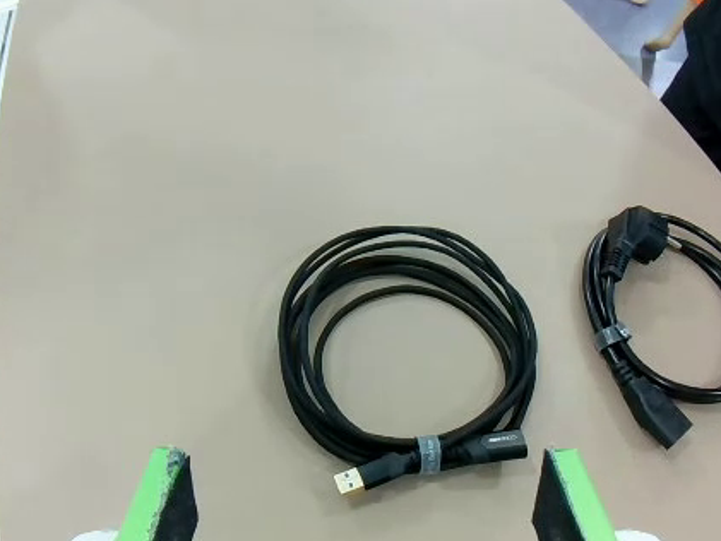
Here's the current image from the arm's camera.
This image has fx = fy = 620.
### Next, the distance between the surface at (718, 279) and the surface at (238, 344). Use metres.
around 0.350 metres

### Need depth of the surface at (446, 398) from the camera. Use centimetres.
around 34.4 centimetres

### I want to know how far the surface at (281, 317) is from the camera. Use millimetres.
around 341 millimetres

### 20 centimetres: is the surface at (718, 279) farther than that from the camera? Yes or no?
yes

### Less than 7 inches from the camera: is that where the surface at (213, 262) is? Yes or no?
no

